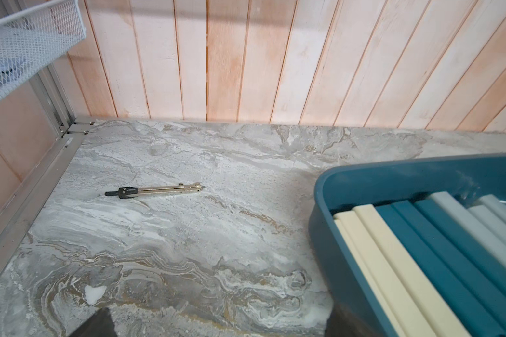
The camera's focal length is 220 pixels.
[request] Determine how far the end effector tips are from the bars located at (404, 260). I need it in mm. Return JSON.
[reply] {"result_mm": 222}
